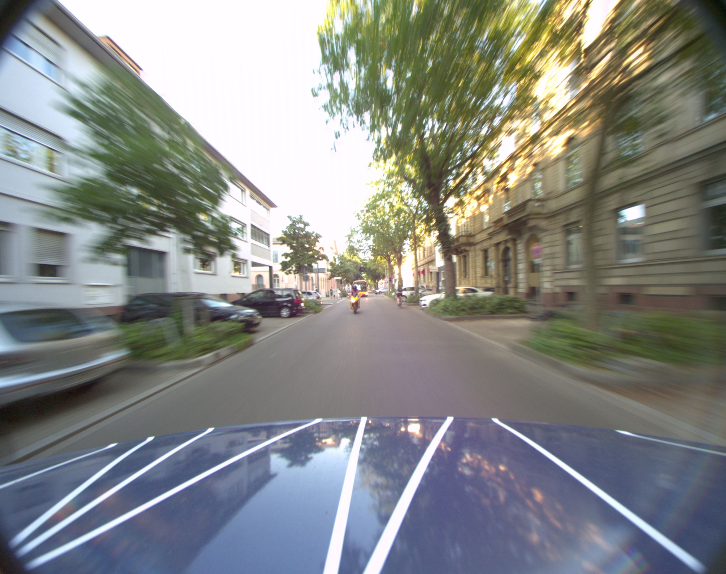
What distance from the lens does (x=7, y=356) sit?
9.50 feet

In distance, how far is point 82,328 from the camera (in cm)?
380

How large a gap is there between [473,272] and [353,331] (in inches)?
673

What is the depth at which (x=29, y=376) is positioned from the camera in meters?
2.98

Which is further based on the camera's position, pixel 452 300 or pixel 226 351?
pixel 452 300

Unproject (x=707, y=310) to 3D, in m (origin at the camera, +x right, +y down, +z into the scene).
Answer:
(9.77, 0.60, 7.26)

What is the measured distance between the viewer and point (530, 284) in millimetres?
15236

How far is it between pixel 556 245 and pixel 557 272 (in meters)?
1.36

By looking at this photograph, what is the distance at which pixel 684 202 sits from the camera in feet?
25.2

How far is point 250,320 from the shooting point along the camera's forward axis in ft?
29.1

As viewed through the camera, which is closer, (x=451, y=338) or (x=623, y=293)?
(x=451, y=338)

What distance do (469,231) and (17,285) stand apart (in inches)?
1027

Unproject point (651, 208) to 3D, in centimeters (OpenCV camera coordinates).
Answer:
(966, -272, 856)

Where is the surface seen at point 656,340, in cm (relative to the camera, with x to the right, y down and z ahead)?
(517, 90, 451)

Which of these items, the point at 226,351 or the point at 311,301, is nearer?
the point at 226,351

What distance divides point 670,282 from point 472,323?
5.98 m

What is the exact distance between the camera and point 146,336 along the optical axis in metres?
6.50

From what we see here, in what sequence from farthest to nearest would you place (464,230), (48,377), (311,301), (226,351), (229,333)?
(464,230) → (311,301) → (229,333) → (226,351) → (48,377)

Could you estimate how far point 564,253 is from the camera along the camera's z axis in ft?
40.9

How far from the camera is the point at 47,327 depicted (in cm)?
389

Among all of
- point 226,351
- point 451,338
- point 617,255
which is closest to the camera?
point 226,351

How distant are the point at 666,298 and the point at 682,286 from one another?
1.89ft

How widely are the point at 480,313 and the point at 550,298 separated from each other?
16.6ft
